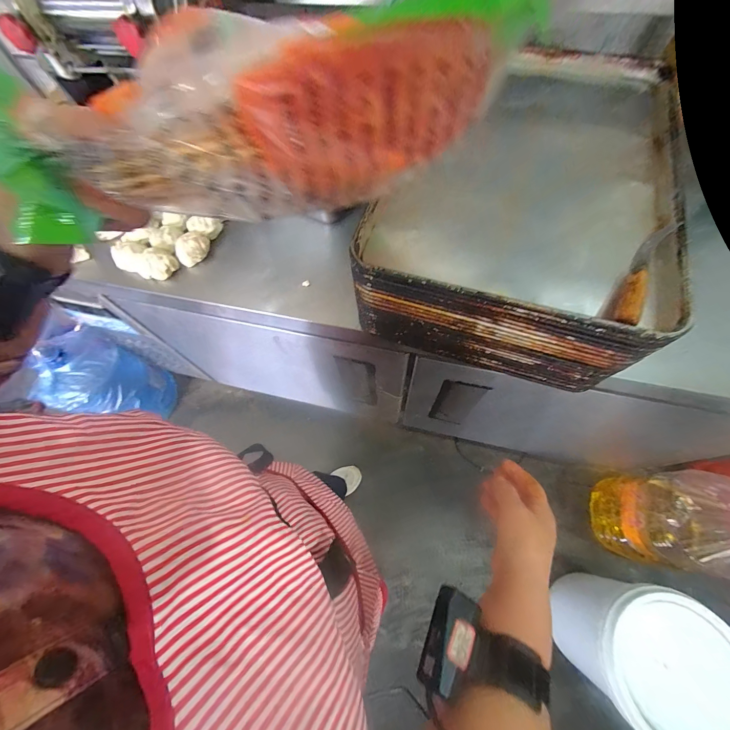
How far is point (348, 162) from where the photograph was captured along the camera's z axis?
230 millimetres

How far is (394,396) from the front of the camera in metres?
0.897

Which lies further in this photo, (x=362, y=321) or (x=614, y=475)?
(x=614, y=475)

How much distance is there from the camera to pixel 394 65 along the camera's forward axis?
193 millimetres

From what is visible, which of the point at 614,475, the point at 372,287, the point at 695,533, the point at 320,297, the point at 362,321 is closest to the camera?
the point at 372,287

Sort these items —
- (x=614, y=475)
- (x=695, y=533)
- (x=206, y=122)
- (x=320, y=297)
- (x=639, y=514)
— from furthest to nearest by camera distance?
(x=614, y=475) > (x=639, y=514) > (x=695, y=533) > (x=320, y=297) > (x=206, y=122)

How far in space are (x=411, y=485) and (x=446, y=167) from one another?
1073 mm

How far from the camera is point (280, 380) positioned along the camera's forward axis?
1017 mm

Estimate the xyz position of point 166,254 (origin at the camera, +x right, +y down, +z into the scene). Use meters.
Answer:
(-0.412, -0.230, 0.651)

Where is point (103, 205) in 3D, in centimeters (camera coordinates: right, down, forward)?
(-18.5, -11.3, 22.3)

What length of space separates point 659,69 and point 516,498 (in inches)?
31.54

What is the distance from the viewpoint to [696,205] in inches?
29.65

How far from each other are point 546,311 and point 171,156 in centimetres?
37.5

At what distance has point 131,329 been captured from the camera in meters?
0.918

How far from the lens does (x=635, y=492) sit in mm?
966

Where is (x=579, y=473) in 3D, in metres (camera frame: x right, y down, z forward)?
(0.787, 0.397, 1.151)

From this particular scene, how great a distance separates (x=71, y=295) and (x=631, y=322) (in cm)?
112.8

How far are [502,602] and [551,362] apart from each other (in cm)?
30.7

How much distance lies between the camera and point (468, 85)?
21.5 cm

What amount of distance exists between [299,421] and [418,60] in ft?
4.222

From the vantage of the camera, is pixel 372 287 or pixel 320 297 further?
pixel 320 297

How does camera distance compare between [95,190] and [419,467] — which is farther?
[419,467]

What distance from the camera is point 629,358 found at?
38.2cm
